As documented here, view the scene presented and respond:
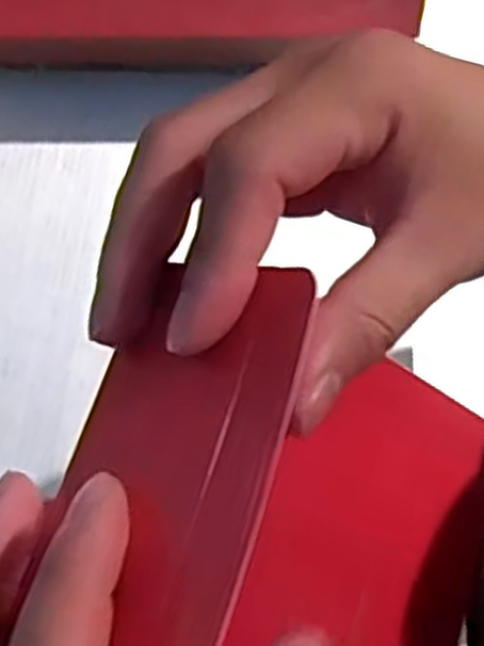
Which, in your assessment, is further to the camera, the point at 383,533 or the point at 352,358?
the point at 383,533

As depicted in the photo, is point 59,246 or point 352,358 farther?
point 59,246

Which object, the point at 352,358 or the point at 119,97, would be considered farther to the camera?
the point at 119,97

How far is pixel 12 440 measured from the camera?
522mm

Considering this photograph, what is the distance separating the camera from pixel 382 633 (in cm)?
22.9

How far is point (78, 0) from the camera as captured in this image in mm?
522

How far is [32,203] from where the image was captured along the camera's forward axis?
22.63 inches

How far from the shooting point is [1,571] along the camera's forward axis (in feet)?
0.643

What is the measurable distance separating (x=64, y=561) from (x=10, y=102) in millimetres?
489

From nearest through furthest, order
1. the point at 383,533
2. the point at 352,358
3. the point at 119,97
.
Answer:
the point at 352,358, the point at 383,533, the point at 119,97

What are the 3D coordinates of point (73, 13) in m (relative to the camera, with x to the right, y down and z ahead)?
(-0.108, -0.198, 0.530)

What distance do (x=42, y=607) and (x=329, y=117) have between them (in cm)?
11.0

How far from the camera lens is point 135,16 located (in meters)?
0.528

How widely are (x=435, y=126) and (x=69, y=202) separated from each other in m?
0.422

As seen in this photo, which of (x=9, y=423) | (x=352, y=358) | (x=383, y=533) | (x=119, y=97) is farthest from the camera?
(x=119, y=97)

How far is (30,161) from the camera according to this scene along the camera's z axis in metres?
0.587

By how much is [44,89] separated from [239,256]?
1.536ft

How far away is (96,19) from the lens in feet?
1.746

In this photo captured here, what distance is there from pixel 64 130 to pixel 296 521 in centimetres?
43.0

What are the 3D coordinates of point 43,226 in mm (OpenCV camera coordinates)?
(-130, -65, 568)

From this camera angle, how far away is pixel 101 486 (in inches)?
7.24

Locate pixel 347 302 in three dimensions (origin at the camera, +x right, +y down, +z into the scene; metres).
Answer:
(0.023, -0.005, 0.188)

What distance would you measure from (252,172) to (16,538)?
0.095 meters
